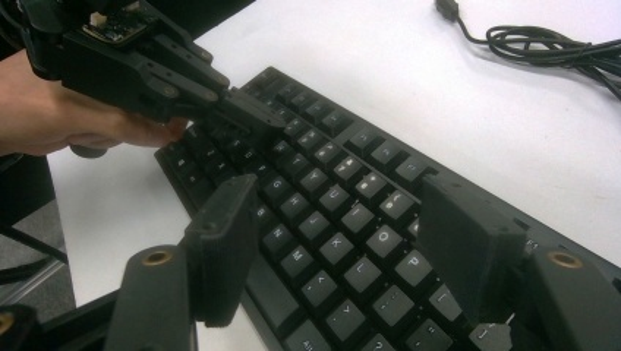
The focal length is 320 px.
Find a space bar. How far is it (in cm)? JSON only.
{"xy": [273, 297], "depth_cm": 15.6}
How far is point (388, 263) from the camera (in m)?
0.15
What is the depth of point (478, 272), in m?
0.07
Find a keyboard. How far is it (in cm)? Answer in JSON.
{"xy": [347, 291], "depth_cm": 15.0}
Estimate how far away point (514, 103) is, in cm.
21.0
